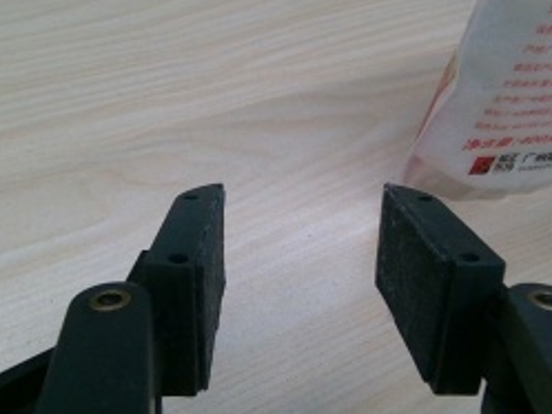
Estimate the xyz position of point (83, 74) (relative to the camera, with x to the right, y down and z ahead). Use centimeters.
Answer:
(-8.7, -6.0, 21.8)

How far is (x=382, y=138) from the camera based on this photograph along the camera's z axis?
21.4cm

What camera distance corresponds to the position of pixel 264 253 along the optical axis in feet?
0.56

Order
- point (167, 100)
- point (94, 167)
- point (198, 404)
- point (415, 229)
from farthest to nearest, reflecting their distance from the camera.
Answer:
point (167, 100)
point (94, 167)
point (198, 404)
point (415, 229)

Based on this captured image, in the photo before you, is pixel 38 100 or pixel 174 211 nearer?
pixel 174 211

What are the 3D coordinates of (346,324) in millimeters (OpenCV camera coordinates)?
(23, 39, 157)

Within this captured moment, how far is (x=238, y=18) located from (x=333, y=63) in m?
0.06

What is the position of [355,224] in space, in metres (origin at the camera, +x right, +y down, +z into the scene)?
(0.030, 0.007, 0.183)

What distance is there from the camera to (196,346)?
0.274 feet

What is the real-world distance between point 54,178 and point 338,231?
0.356ft

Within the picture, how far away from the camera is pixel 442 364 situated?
84mm

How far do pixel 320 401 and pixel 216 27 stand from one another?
192mm

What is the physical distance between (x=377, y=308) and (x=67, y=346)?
0.12m

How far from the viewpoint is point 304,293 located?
16.2 centimetres

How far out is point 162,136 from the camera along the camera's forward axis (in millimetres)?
199

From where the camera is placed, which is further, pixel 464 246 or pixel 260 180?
pixel 260 180

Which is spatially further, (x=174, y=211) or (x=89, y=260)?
(x=89, y=260)

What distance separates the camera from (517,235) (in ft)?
0.62

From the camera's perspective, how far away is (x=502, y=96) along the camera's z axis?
0.15 m

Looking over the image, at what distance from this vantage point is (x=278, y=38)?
25.1cm

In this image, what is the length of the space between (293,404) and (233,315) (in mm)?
33

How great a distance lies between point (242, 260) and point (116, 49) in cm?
13.0

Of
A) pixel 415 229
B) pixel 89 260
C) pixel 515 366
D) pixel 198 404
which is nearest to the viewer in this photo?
pixel 515 366
